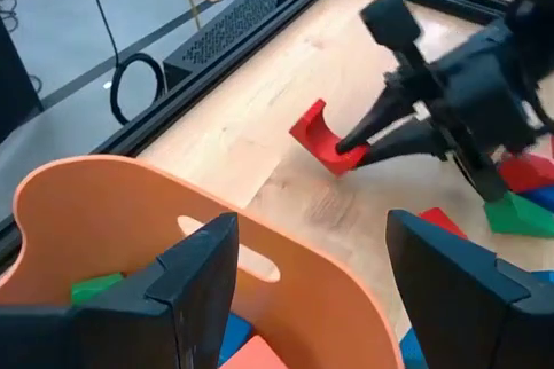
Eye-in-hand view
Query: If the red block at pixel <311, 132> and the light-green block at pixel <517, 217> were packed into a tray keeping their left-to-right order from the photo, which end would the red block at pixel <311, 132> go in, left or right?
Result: left
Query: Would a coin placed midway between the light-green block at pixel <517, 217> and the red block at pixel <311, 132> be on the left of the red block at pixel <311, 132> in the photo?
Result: no
